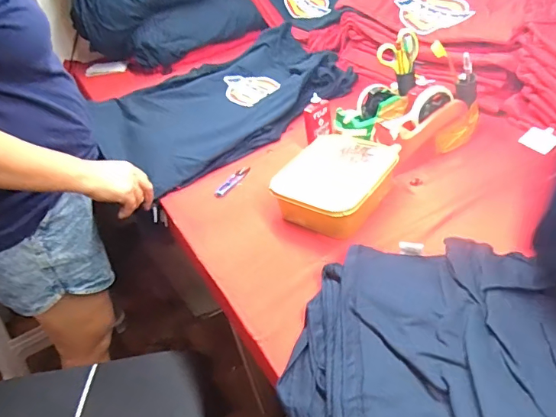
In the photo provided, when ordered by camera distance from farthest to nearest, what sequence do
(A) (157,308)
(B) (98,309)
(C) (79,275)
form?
(A) (157,308) → (B) (98,309) → (C) (79,275)

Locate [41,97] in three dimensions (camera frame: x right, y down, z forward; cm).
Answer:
(-42.5, -20.0, 82.3)

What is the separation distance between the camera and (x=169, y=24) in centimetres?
155.1

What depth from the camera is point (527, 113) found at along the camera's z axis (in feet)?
2.876

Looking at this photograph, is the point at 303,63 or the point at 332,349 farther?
the point at 303,63

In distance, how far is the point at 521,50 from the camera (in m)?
0.827

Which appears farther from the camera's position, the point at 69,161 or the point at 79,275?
the point at 79,275

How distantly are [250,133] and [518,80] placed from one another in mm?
559

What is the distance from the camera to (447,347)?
530 millimetres

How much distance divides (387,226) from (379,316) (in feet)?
0.673

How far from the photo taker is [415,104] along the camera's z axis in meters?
0.868

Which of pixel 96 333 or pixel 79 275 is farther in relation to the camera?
pixel 96 333

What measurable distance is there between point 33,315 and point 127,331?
2.732ft

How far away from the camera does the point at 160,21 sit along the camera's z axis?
1558mm

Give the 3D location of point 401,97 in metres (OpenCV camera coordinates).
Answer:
(0.254, -0.229, 0.944)

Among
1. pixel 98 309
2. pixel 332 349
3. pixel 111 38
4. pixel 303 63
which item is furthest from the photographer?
pixel 111 38

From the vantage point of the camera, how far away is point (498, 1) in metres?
0.937

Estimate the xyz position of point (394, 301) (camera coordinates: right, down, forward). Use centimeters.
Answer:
(15.1, 12.0, 59.3)

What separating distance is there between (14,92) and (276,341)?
0.599m

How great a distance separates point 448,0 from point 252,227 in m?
0.748

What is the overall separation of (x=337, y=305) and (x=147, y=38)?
1236mm

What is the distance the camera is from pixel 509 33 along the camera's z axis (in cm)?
85.1

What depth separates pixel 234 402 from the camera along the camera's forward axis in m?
1.432
